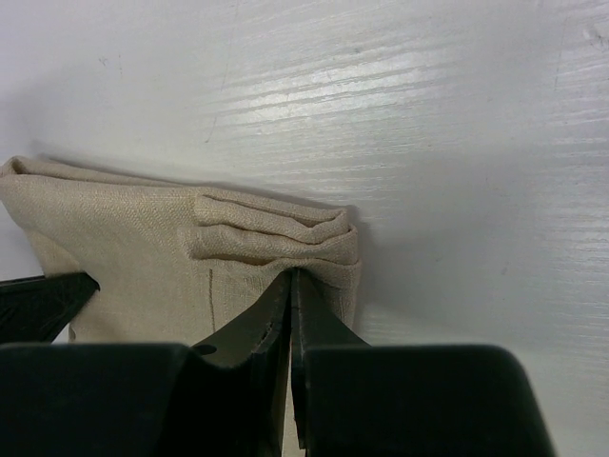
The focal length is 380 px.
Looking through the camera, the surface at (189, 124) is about 15.0 cm away.
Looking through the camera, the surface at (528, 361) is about 12.9 cm away.
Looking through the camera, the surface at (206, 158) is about 15.3 cm away.
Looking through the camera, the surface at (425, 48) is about 10.8 cm away.
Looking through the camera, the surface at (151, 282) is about 18.6 cm away.
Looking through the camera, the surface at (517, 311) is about 12.5 cm away.
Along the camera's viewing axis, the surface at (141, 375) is 3.2 cm out.
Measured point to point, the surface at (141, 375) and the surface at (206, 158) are 13.0 cm apart.
